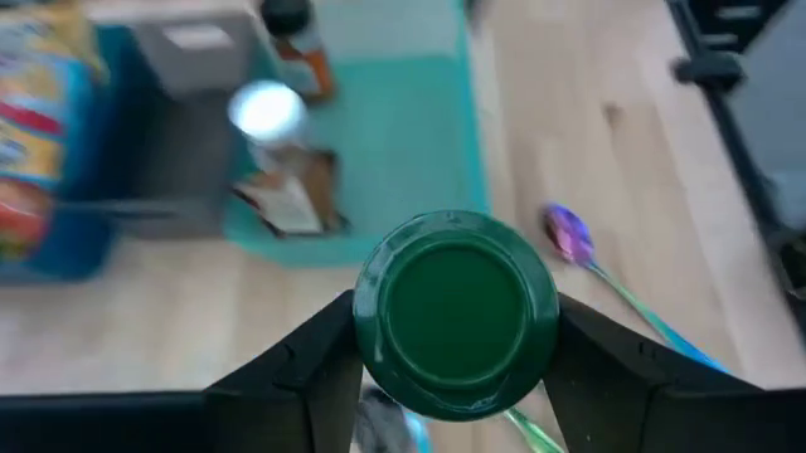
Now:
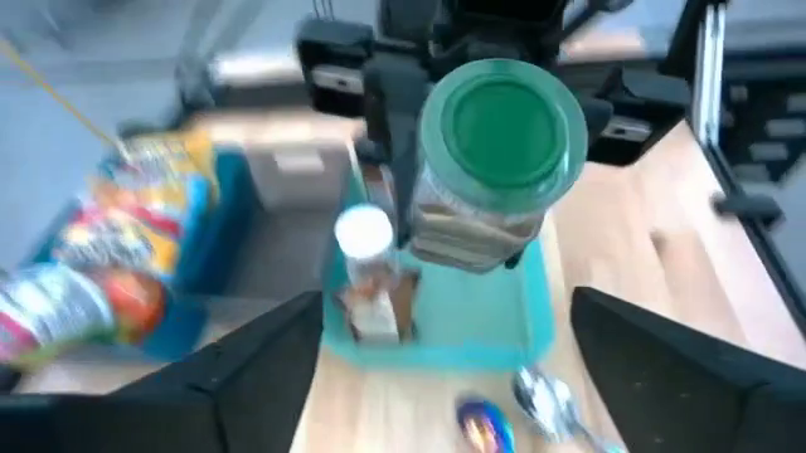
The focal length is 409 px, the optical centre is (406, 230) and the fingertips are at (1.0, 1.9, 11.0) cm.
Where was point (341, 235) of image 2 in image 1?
[241, 115]
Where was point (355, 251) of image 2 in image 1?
[258, 132]
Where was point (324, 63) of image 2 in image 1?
out of view
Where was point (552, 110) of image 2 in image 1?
out of view
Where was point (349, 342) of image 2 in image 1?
[270, 240]
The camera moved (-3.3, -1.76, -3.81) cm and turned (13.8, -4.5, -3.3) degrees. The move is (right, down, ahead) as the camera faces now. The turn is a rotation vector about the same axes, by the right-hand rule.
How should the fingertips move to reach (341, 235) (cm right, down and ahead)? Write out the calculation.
In image 1: (241, 115)
Lens distortion: small
Without the rotation = (241, 115) rotated by (-13.8, 4.5, 3.3) degrees = (287, 210)
Parallax in x = 287 − 341 = -54 px
Pixels from centre = 287 − 406 = -119 px
Depth = (focal length × move right − pixels from centre × move ahead) ÷ parallax = (409 × (-3.3) − (-119) × (-3.81)) ÷ (-54) = (-1349.7 − 453.39) ÷ (-54) = -1803.09 ÷ (-54) = 33.4 cm
Right of the camera = (x − centre x) × depth ÷ focal length = (341 − 406) × 33.4 ÷ 409 = -5.3 cm
Down from the camera = (y − centre y) × depth ÷ focal length = (235 − 230) × 33.4 ÷ 409 = 0.4 cm
From the fingertips = (right, down, depth) − fingertips = (-5.3, 0.4, 33.4) − (1.0, 1.9, 11.0) = (-6.3, -1.5, 22.4) cm
Between the fingers? no
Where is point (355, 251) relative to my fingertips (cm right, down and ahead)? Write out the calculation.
In image 1: (258, 132)
Lens distortion: small
Without the rotation = (258, 132) rotated by (-13.8, 4.5, 3.3) degrees = (300, 226)
Parallax in x = 300 − 355 = -55 px
Pixels from centre = 300 − 406 = -106 px
Depth = (focal length × move right − pixels from centre × move ahead) ÷ parallax = (409 × (-3.3) − (-106) × (-3.81)) ÷ (-55) = (-1349.7 − 403.86) ÷ (-55) = -1753.56 ÷ (-55) = 31.9 cm
Right of the camera = (x − centre x) × depth ÷ focal length = (355 − 406) × 31.9 ÷ 409 = -4.0 cm
Down from the camera = (y − centre y) × depth ÷ focal length = (251 − 230) × 31.9 ÷ 409 = 1.6 cm
From the fingertips = (right, down, depth) − fingertips = (-4.0, 1.6, 31.9) − (1.0, 1.9, 11.0) = (-5.0, -0.3, 20.9) cm
Between the fingers? no
